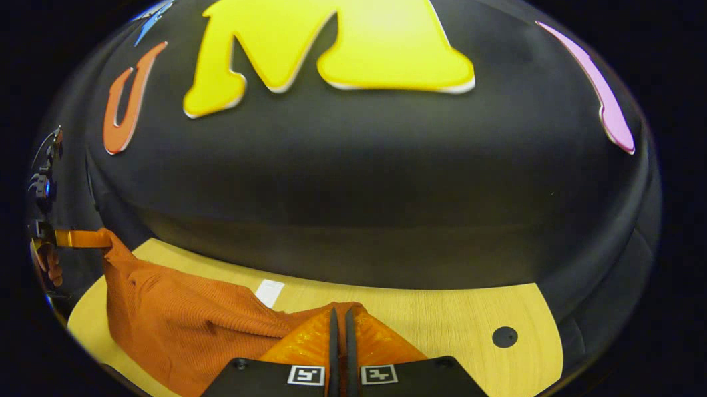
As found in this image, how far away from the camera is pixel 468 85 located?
0.549 feet

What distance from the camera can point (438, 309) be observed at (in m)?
0.318

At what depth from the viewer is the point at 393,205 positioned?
0.252 m

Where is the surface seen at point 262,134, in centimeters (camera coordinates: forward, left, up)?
(22.8, 10.5, 8.7)

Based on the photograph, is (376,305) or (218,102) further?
(376,305)

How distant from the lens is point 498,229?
0.252 m

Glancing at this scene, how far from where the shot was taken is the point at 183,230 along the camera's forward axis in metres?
0.373

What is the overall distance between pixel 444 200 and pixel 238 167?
0.265 metres

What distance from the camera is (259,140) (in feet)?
0.760

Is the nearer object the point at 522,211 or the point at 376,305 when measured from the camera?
the point at 522,211

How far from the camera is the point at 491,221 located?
246mm

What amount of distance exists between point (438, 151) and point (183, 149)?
0.364 metres

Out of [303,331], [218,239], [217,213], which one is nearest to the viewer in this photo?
[303,331]

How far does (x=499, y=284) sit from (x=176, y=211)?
2.238ft

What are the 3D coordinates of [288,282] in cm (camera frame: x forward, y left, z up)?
(40.2, 13.5, -19.7)

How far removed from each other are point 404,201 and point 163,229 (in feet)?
1.894

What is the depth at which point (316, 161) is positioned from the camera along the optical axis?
234 mm
